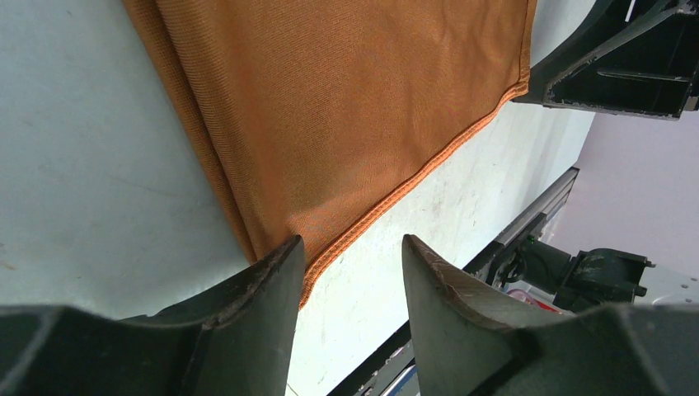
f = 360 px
Query: How far should you strafe to line up with the cloth at pixel <330, 92>? Tell me briefly.
Result: 0.6 centimeters to the left.
Query: how far do the fingers have to go forward to get to the cloth at pixel <330, 92>
Tell me briefly.
Result: 3.2 centimeters forward.
